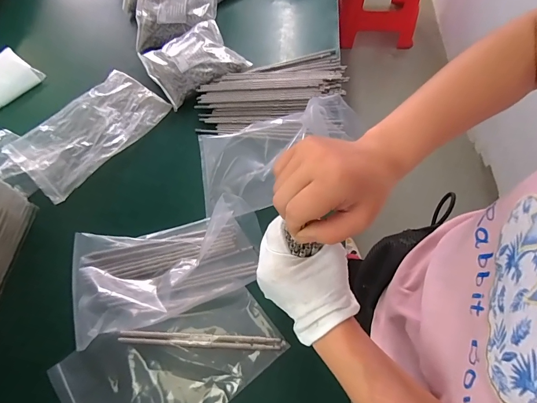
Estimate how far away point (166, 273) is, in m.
0.53
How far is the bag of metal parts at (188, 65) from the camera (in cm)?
74.4
